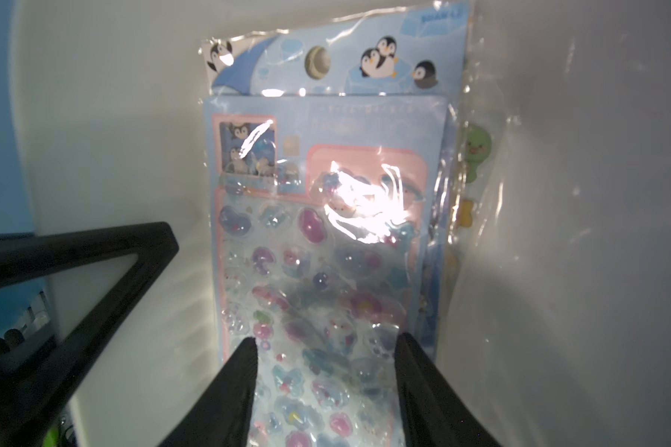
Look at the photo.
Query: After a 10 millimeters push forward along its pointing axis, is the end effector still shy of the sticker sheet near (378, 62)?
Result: yes
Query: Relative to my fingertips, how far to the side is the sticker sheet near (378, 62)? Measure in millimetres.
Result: right by 14 millimeters
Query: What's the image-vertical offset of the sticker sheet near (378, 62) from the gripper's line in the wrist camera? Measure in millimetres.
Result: up by 92 millimeters
